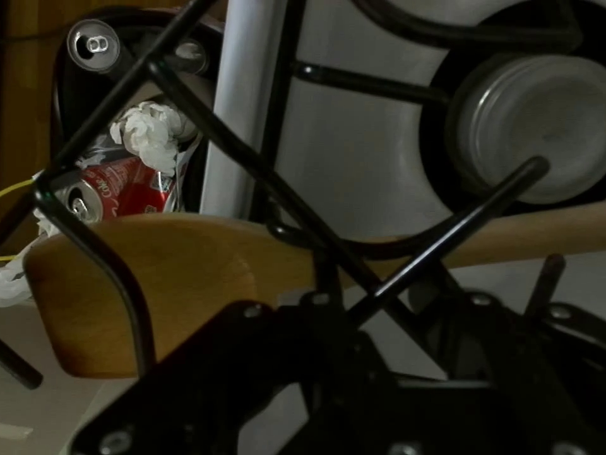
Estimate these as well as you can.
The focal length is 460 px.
Between the bin near [58, 101] and the surface at [534, 301], which is at greater depth?
Answer:
The bin near [58, 101]
Between the surface at [352, 81] and the surface at [134, 239], which is at greater depth?
Answer:
The surface at [134, 239]
Between the surface at [39, 280] and the surface at [24, 151], which is at greater depth?
Answer:
The surface at [24, 151]
Please estimate how far the surface at [353, 26] lies from the bin near [58, 101]. Answer in cm. A rough figure will do.
Answer:
Approximately 43 centimetres
From this vantage point, how far off is the surface at [72, 273]? Answer in cm. A rough figure will do.
Answer:
Approximately 18 centimetres
From the camera, how far is the surface at [353, 26]? Answer in cm. A rough figure will do.
Answer:
Approximately 19 centimetres
What is the true 3D distance from the surface at [72, 273] to the surface at [24, 151]? Answer in cm. A rough figure will do.
Answer:
Approximately 108 centimetres
